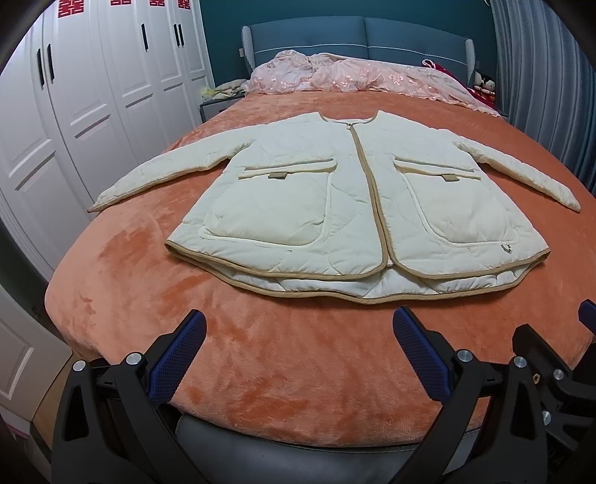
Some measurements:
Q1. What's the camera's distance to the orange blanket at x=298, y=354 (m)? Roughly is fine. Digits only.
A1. 0.16

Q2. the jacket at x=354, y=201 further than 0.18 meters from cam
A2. Yes

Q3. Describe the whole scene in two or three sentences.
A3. A cream jacket with tan trim is laid out on an orange cover on a bed in a bedroom. White wardrobes stand on the left, a blue headboard is at the back, and blue-grey curtains hang on the right. Black gripper parts with dark blue pads reach in from the bottom of the view.

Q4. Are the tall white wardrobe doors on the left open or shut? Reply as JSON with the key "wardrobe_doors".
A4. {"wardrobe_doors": "shut"}

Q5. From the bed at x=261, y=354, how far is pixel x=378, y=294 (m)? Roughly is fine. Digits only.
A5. 0.11

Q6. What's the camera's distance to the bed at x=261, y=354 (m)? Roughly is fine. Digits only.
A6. 0.16

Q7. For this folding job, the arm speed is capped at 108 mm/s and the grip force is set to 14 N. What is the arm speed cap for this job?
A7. The arm speed is capped at 108 mm/s.

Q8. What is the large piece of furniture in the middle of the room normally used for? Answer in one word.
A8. Sleeping

